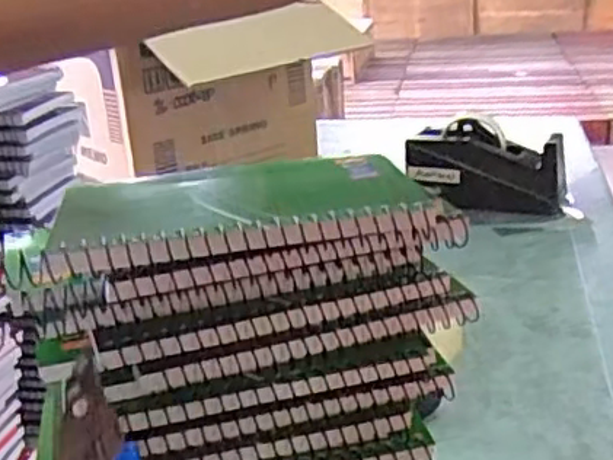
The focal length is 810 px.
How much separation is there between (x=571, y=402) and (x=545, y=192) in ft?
1.548

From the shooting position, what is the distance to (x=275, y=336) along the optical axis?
28.5cm

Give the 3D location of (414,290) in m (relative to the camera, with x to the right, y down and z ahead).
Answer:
(0.039, 0.022, 0.298)

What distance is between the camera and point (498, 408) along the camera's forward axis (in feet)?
2.139

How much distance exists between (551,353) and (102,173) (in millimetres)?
547

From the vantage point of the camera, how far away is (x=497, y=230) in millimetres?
1014

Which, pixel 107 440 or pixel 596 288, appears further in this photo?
pixel 596 288

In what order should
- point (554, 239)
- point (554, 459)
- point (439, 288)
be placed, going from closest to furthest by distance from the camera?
point (439, 288), point (554, 459), point (554, 239)

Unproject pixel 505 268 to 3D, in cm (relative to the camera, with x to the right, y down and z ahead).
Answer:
(22.5, 4.4, 91.8)

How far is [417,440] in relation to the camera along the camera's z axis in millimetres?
304

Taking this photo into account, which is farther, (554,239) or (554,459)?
(554,239)

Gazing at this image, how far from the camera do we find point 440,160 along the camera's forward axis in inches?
43.07

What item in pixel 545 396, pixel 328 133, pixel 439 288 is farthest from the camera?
pixel 328 133

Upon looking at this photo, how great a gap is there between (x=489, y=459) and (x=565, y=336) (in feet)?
0.680

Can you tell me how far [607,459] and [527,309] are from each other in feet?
0.806

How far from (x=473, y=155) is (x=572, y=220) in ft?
0.512

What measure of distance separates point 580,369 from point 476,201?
16.17 inches

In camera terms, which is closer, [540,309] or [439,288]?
[439,288]

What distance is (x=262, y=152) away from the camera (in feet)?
3.501

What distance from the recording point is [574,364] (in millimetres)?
712

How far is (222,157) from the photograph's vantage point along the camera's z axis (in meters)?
1.024

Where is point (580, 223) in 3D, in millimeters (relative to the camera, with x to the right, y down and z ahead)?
(344, -8, 1023)

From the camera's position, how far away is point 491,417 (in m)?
0.643
